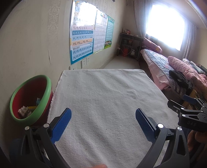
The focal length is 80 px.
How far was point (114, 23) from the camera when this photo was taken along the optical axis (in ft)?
3.872

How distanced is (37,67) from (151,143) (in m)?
0.609

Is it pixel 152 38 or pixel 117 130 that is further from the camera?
pixel 152 38

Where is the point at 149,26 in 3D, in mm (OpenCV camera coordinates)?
(1487, -1946, 1655)

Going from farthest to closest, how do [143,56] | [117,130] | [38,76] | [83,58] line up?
1. [143,56]
2. [83,58]
3. [38,76]
4. [117,130]

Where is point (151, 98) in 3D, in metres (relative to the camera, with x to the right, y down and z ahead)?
(0.228, 0.051, 0.324)

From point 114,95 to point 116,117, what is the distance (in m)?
0.099

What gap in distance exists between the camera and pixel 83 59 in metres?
0.775

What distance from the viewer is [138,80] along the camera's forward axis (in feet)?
1.391

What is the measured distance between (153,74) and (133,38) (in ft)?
6.380

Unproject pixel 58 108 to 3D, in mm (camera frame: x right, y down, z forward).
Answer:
(-152, 72, 229)

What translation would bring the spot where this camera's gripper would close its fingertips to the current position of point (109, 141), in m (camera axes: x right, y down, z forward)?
(0.016, 0.109, 0.045)

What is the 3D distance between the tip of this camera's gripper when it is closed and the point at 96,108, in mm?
135

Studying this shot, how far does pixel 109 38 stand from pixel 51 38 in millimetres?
1148

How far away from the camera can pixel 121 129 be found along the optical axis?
20.7cm

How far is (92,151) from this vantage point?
0.149 meters

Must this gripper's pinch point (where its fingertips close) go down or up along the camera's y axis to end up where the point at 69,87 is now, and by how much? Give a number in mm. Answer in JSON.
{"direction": "up", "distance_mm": 34}

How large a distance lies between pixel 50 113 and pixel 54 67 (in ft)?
1.189

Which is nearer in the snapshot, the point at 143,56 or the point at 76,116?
the point at 76,116

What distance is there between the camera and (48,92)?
219 millimetres

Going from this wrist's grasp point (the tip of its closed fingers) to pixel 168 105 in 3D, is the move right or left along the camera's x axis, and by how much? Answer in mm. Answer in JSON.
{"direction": "right", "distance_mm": 150}

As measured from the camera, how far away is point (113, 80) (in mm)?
395

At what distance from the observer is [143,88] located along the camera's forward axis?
1.217 feet

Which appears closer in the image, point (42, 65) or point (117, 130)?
point (117, 130)

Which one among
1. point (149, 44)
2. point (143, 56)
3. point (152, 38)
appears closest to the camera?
point (143, 56)

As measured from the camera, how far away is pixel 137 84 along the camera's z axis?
397 millimetres

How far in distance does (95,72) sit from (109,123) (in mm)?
299
